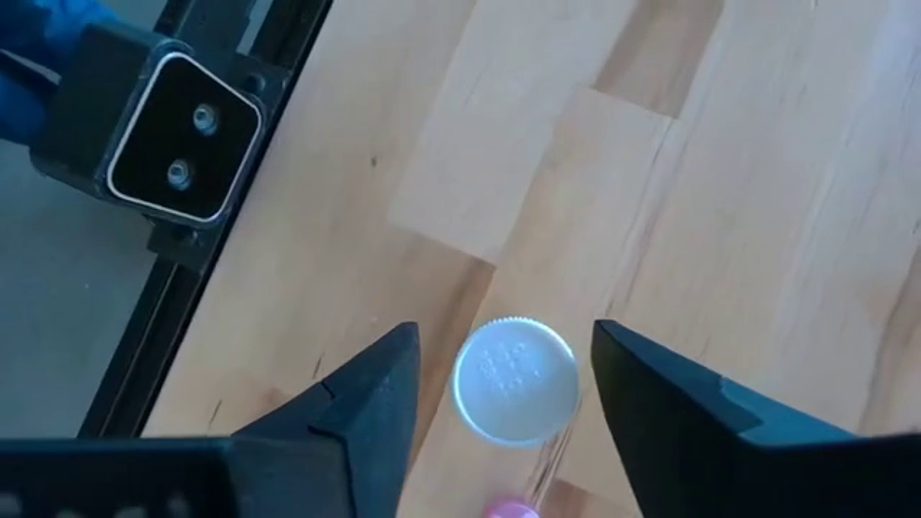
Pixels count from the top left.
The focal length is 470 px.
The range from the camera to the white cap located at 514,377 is 10 cm.
